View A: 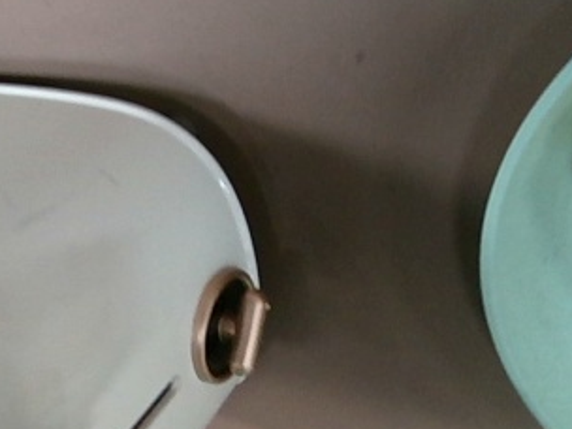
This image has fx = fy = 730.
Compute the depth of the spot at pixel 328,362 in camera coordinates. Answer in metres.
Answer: about 0.30 metres
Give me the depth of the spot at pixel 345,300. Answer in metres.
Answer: about 0.28 metres
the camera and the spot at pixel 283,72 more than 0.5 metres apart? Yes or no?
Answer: no
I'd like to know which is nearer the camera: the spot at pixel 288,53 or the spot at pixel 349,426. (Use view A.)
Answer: the spot at pixel 288,53
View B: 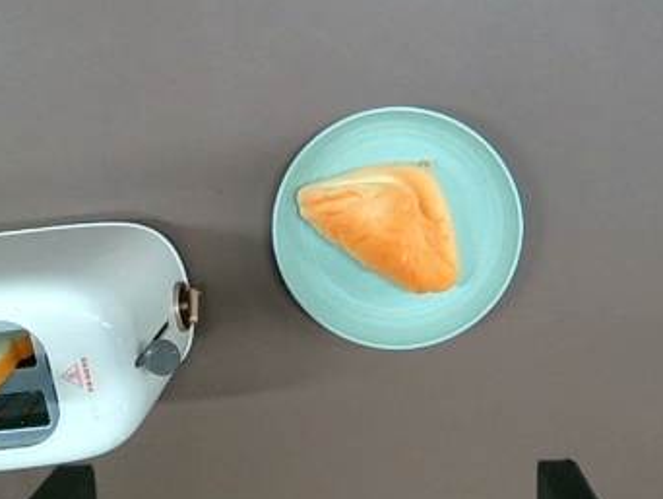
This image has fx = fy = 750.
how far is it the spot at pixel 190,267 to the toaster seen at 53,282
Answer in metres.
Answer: about 0.16 metres
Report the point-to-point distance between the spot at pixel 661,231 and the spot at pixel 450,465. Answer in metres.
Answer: about 0.27 metres
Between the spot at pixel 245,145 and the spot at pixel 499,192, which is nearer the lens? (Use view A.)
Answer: the spot at pixel 499,192
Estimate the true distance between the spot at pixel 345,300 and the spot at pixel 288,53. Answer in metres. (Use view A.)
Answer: about 0.10 metres
